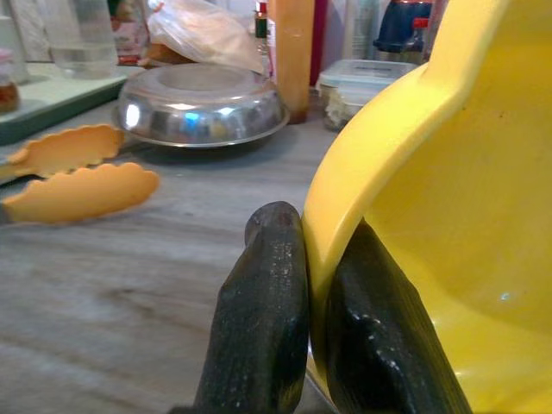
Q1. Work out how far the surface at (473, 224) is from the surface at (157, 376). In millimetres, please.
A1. 129 mm

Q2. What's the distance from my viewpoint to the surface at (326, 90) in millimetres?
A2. 355 mm

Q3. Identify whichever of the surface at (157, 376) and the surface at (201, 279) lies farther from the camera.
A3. the surface at (201, 279)

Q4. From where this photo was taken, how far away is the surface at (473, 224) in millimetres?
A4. 131 mm

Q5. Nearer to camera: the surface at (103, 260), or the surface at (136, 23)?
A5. the surface at (103, 260)

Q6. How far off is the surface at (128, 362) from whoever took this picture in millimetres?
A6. 131 mm

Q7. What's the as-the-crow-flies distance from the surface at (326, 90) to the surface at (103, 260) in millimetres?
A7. 265 mm

